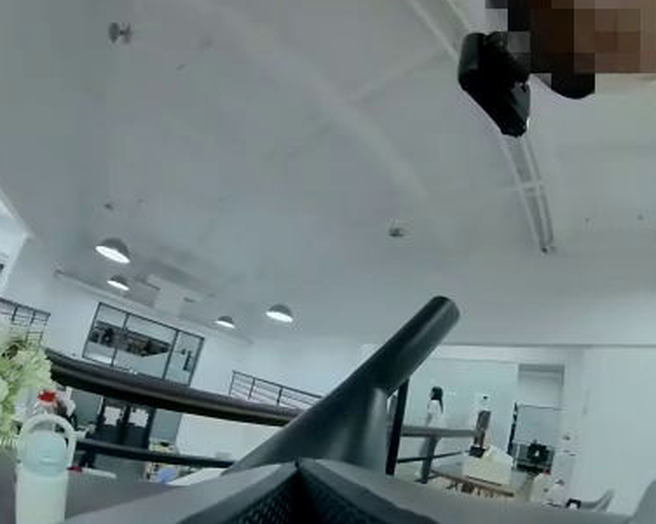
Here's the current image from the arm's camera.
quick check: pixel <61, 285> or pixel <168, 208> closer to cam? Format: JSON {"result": "pixel <168, 208>"}
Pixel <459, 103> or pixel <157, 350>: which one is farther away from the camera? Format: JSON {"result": "pixel <157, 350>"}
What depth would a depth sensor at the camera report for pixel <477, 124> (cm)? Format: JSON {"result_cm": 233}
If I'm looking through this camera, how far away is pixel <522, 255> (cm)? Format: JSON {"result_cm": 344}
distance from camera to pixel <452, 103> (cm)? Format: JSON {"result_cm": 223}
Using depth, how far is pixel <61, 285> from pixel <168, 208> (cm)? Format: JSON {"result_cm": 404}
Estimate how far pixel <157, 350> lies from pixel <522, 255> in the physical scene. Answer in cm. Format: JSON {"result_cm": 763}
